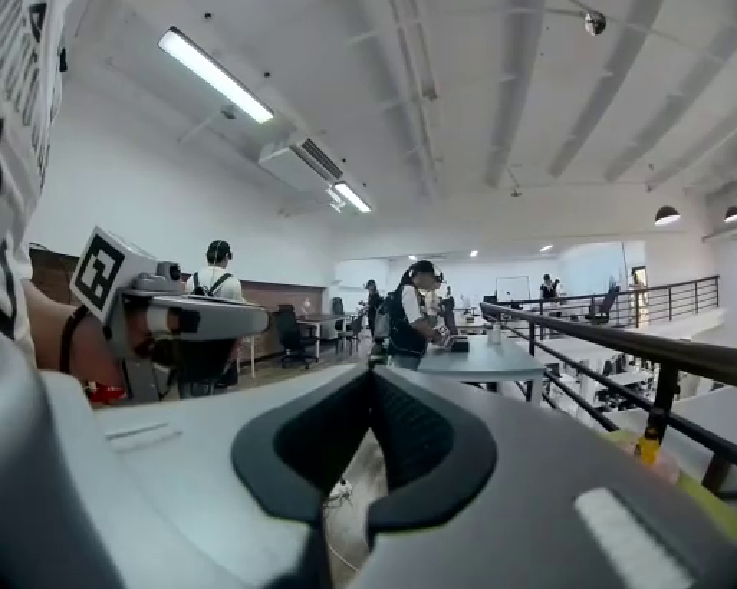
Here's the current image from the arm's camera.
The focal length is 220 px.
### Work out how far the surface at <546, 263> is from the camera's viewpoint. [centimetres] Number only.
524.6

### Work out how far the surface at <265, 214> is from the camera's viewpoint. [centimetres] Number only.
371.4

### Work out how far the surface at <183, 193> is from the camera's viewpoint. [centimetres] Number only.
224.7

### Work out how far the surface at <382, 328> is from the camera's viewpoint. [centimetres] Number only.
189.4

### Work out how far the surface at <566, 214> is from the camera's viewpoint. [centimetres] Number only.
369.6

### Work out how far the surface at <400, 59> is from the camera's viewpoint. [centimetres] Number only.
132.3

